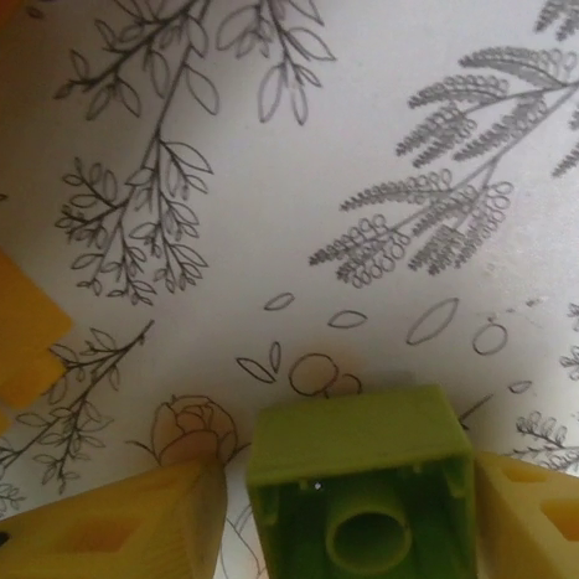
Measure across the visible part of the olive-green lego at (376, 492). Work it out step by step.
True span ≈ 3.3 cm
Edges: (250, 496), (474, 490)
Apparent span = √((474 - 250)² + (496 - 490)²) = 224 px
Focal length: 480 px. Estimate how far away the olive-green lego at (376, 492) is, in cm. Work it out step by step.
Distance from the camera = focal length × true span / apparent span = 480 × 3.3 / 224 = 7.1 cm
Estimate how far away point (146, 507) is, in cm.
7.1
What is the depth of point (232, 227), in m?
0.078
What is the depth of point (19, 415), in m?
0.086
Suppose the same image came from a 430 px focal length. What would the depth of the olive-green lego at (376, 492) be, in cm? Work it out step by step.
Distance from the camera = focal length × true span / apparent span = 430 × 3.3 / 224 = 6.3 cm
